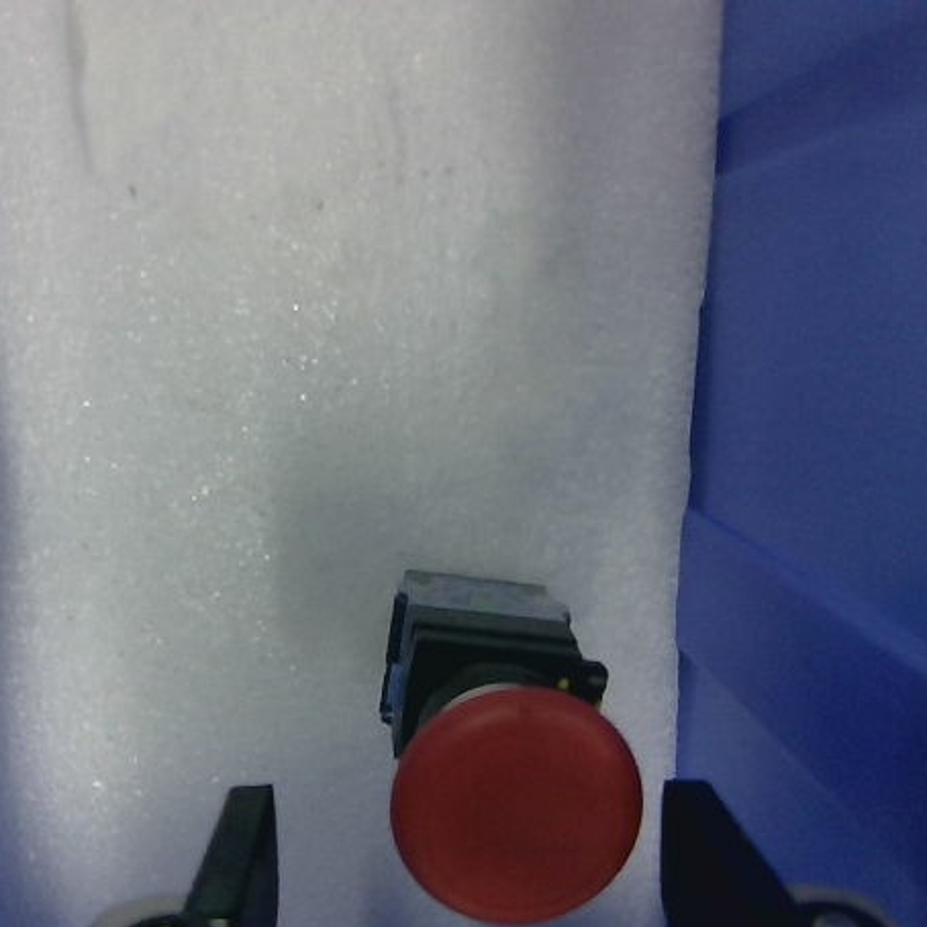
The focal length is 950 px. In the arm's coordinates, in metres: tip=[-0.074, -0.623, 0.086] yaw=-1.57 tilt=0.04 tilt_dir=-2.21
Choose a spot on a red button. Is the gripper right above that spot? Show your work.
Red button: pixel (515, 801)
Going straight down, the gripper lands at: (465, 833)
Offset right in the picture ≈ 0.006 m
Offset up in the picture ≈ 0.016 m
Picture right, in the arm's axes = (cos(yaw), sin(yaw)) = (cos(-1.57), sin(-1.57)) = (0.001, -1.000)
Picture up, in the arm's axes = (-sin(yaw), cos(yaw)) = (1.000, 0.001)
Move = offset right · picture right + offset up · picture up = 0.006 · (0.001, -1.000) + 0.016 · (1.000, 0.001) = (0.016, -0.006) m
Target = tip + move = (-0.074, -0.623) + (0.016, -0.006) = (-0.058, -0.629) m
Distance to move = √(0.016² + (-0.006)²) = 0.017 m
Lined up (within 0.02 m)? 0.017 < 0.02, so yes
